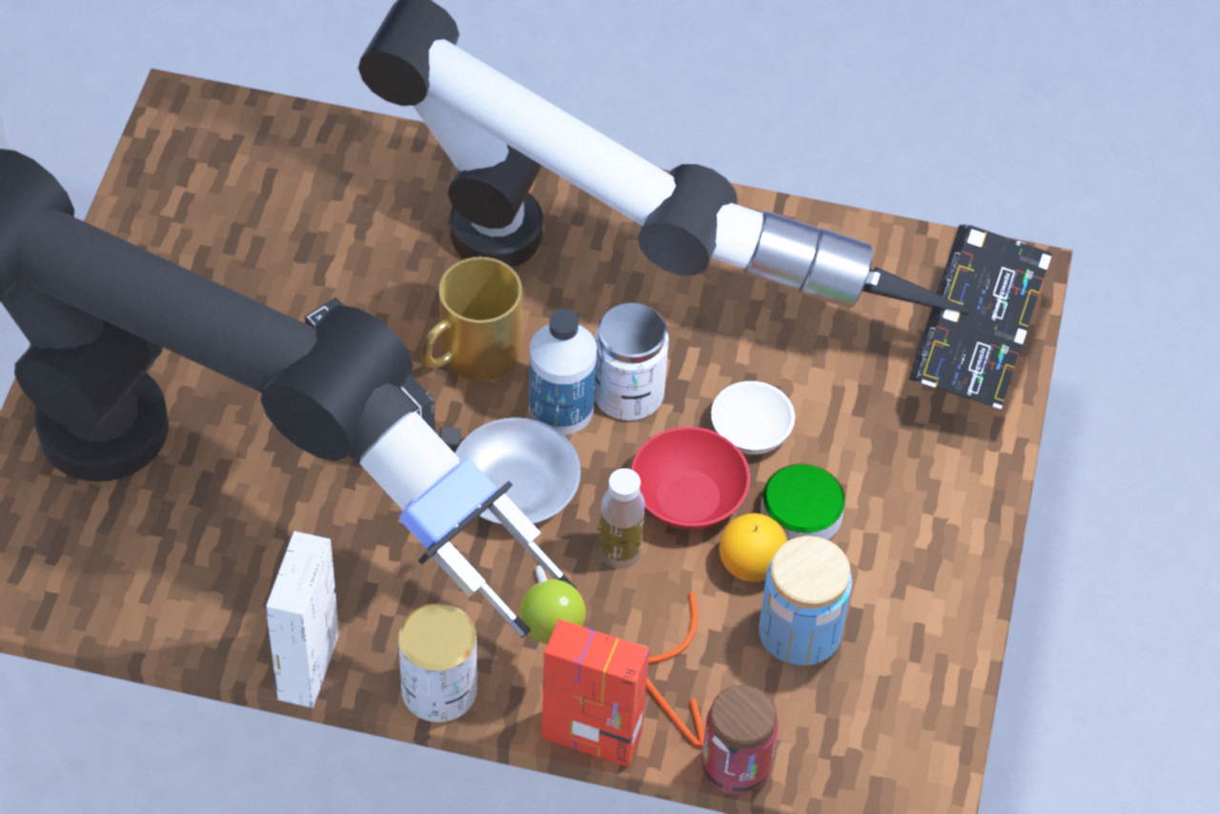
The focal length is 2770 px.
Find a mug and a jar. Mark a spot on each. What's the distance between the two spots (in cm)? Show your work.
Mug: at (477, 319), depth ≈ 299.4 cm
Jar: at (804, 601), depth ≈ 266.5 cm
Gap across the image ≈ 43.4 cm
Depth gap = 299.4 - 266.5 = 32.9 cm
Straight-line distance = √(gap across the image² + depth gap²) = √(43.4² + 32.9²) = 54.5 cm
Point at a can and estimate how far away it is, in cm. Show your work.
Location: (437, 662)
Opposite edges: (400, 662), (476, 662)
Size in the image = 476 - 400 = 76 px
Physical size ≈ 7.2 cm
Distance from the camera = focal length · physical size / size in the image = 2770 · 7.2 / 76 = 262.4 cm
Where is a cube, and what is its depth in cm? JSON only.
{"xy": [451, 437], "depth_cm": 288.3}
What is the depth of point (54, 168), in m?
4.32
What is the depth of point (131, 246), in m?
2.68
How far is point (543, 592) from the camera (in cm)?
264.6
